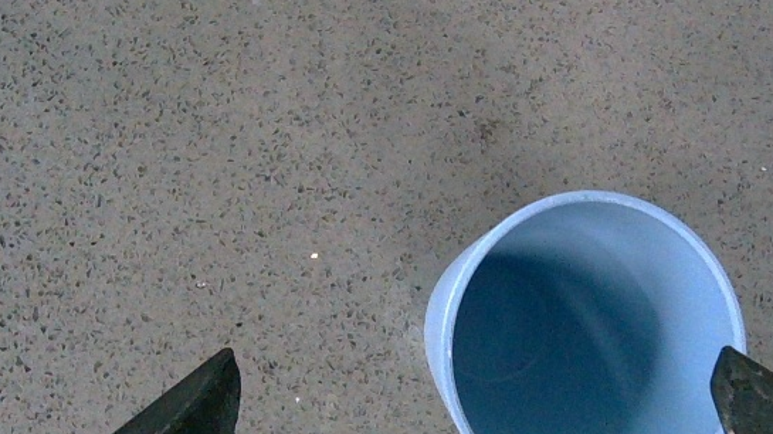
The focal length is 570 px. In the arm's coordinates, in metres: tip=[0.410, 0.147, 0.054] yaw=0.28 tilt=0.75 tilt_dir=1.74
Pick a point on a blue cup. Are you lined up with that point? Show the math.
Blue cup: pixel (576, 332)
Spot straight below the gripper: (438, 370)
Error right in the image: about 0.069 m
Error up in the image: about 0.017 m
Image right, in the arm's axes = (cos(yaw), sin(yaw)) = (cos(0.28), sin(0.28)) = (0.961, 0.276)
Image up, in the arm's axes = (-sin(yaw), cos(yaw)) = (-0.276, 0.961)
Move = error right * image right + error up * image up = 0.069 * (0.961, 0.276) + 0.017 * (-0.276, 0.961) = (0.062, 0.035) m
Target = tip + move = (0.410, 0.147) + (0.062, 0.035) = (0.472, 0.182) m
Distance to move = sqrt(0.062^2 + 0.035^2) = 0.071 m
Lined up (within 0.02 m)? 0.071 >= 0.02, so no
